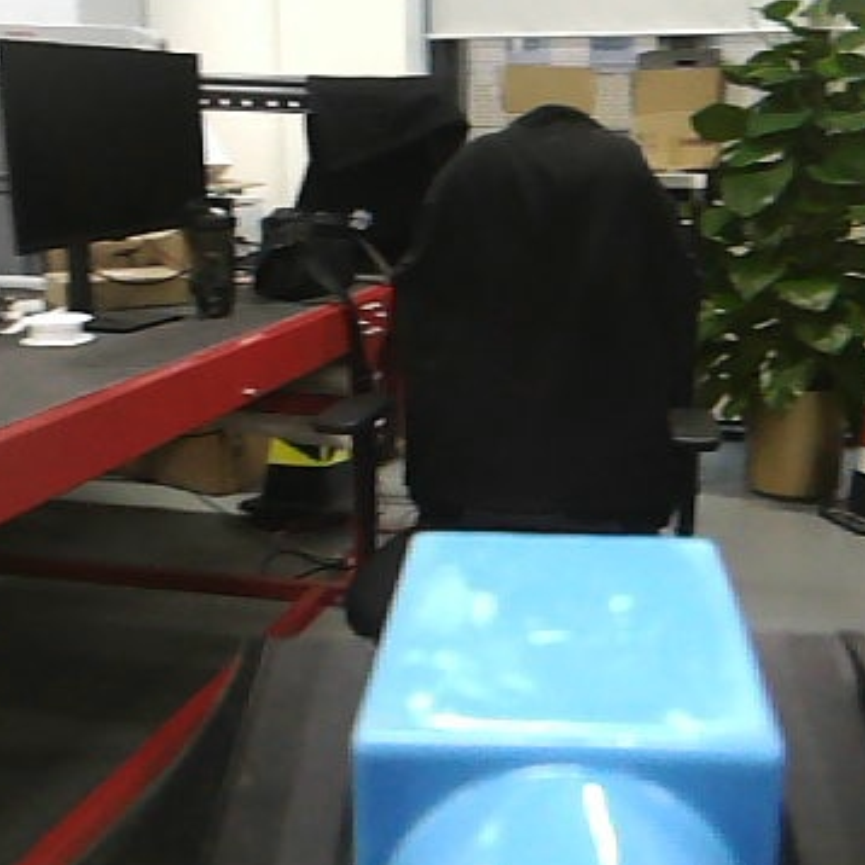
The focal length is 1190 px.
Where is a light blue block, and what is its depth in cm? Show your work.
Pixel: (566, 757)
Endpoints: (351, 774), (786, 774)
Span in pixels = 786 - 351 = 435 px
Actual span ≈ 2.9 cm
Depth = focal length * actual span / span in pixels = 1190 * 2.9 / 435 = 7.9 cm
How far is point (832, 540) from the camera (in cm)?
316.8
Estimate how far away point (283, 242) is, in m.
2.26
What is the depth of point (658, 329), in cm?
208.4
